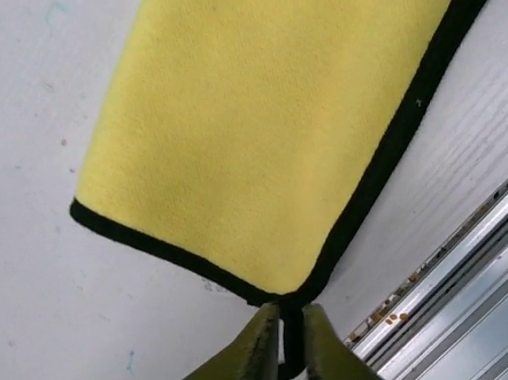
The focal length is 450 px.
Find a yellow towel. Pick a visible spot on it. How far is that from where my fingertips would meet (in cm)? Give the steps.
Where the fingertips would meet: at (293, 309), depth ≈ 14.8 cm
Yellow towel: at (276, 77), depth ≈ 21.2 cm
Forward = object depth − fingertip depth = 21.2 − 14.8 = 6.4 cm
Right of the fingertips ≈ -1.1 cm
Down from the fingertips ≈ -9.9 cm
Distance = √(forward² + right² + down²) = √(6.4² + (-1.1)² + (-9.9)²) = 11.8 cm
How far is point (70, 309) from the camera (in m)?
0.267
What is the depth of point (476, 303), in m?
0.230
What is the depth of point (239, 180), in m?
0.224
